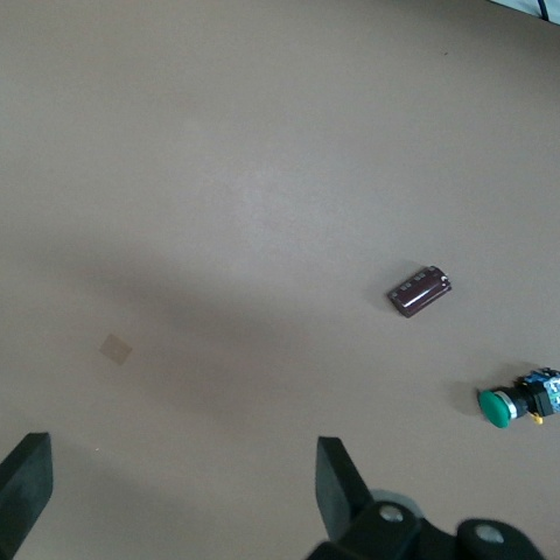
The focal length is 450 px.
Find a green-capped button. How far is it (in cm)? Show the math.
Pixel: (524, 401)
Edge pixels: (521, 379), (532, 416)
Size in pixels = sqrt((532 - 521)**2 + (416 - 379)**2) = 39 px
Actual size ~ 3.6 cm
Distance = focal length * actual size / size in pixels = 450 * 3.6 / 39 = 41.5 cm
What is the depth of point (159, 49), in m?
0.457
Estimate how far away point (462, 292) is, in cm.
45.8
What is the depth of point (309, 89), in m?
0.450
